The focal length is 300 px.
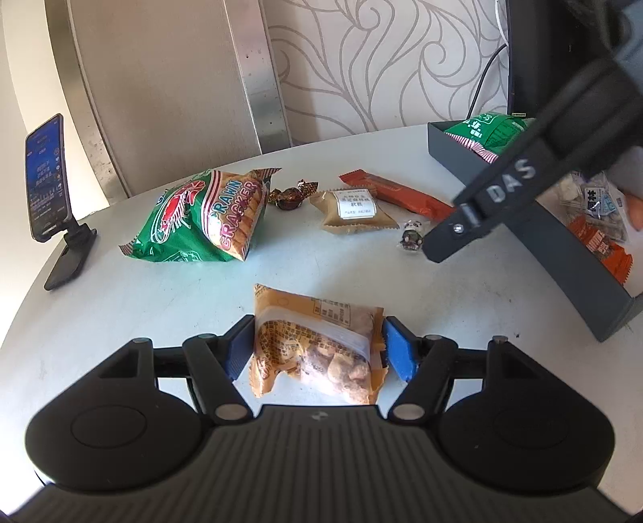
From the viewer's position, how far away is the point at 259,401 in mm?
143

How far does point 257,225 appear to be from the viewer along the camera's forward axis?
0.221m

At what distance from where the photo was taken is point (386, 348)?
0.127m

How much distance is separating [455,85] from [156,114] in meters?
0.579

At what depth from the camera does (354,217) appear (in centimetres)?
22.4

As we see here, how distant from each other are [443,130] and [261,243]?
0.829 ft

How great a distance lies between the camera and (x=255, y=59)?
38.9cm

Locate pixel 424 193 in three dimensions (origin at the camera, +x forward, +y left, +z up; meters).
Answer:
(0.278, -0.101, 0.058)

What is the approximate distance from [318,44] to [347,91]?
0.107 metres

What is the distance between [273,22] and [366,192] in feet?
1.313

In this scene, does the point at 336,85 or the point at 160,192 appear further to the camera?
the point at 336,85

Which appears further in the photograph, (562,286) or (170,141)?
(170,141)

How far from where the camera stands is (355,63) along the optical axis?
468 mm

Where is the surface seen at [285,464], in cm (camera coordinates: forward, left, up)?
(4.4, 0.6, -3.8)

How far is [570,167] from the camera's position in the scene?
0.207 feet

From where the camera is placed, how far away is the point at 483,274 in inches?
7.33

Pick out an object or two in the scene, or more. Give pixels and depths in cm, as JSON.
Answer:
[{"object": "orange snack packet", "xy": [318, 346], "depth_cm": 12.2}, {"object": "white table", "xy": [121, 306], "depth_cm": 22.1}]

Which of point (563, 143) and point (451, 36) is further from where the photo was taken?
point (451, 36)
